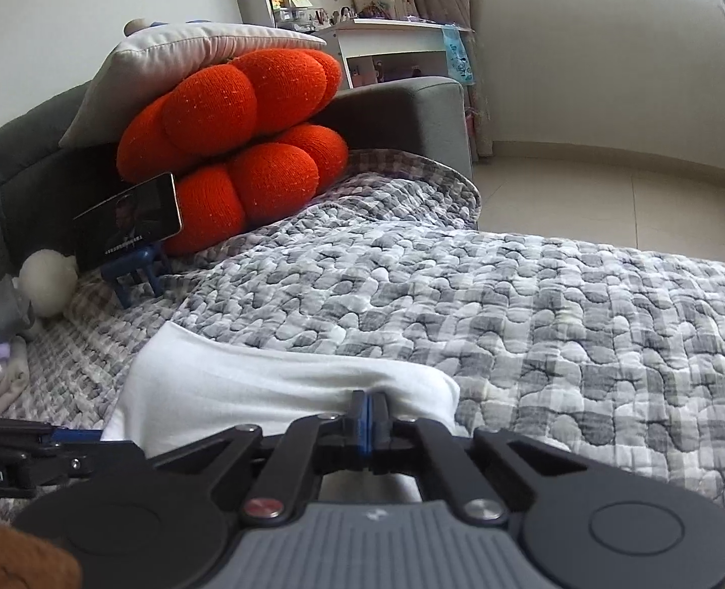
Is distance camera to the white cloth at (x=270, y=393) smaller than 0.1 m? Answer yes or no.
No
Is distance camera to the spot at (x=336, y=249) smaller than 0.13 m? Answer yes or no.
No
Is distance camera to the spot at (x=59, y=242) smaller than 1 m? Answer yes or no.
Yes
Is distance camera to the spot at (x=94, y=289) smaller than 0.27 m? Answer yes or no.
No
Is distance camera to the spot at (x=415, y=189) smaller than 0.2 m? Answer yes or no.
No
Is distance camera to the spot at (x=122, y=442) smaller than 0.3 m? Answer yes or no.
Yes
